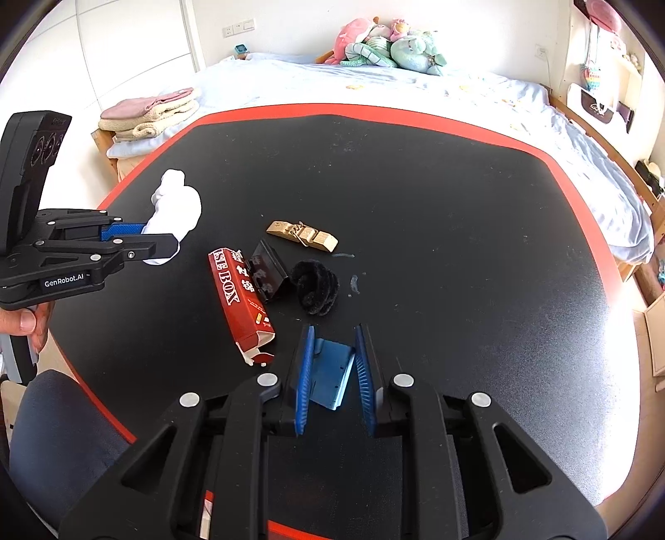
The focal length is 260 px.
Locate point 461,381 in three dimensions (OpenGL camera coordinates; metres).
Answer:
(0.075, -0.065, -0.124)

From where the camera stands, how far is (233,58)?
115.0cm

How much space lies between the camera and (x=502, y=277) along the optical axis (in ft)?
0.535

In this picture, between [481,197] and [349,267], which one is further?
[481,197]

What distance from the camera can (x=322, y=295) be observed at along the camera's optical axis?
0.149 metres

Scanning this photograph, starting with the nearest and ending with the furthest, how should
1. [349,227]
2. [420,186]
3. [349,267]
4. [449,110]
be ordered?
[349,267] → [349,227] → [420,186] → [449,110]

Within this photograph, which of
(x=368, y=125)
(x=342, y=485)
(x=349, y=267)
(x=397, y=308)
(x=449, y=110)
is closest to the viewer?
(x=342, y=485)

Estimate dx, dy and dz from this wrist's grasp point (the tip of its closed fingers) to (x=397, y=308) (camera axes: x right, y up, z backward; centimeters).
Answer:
(4.0, 1.2, -2.8)

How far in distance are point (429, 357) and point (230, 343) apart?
4.82 inches

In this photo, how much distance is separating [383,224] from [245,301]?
0.122 meters

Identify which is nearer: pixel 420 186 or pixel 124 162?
pixel 420 186

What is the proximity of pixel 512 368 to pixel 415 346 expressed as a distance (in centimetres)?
6.9

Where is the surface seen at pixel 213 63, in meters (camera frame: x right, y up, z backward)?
(-0.876, 1.519, -1.277)

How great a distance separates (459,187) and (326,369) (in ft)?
0.715

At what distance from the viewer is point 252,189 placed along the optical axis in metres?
0.244

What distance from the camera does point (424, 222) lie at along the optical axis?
200 millimetres

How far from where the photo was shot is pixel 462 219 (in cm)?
20.1

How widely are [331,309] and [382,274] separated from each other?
4.3 cm

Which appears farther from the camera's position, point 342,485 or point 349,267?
point 349,267

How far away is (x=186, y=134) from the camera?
387 mm

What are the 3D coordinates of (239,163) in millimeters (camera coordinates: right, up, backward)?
(-113, 128, -279)

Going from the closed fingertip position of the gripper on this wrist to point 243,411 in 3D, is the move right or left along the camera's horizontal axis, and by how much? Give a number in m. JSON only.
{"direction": "left", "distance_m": 0.026}

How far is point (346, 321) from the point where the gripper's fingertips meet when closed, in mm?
27

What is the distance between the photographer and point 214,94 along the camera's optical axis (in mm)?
697

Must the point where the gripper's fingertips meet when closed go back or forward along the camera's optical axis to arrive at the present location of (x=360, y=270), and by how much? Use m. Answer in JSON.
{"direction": "forward", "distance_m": 0.047}

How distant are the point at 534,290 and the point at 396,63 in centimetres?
126.9

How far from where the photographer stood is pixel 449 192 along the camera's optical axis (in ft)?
0.733
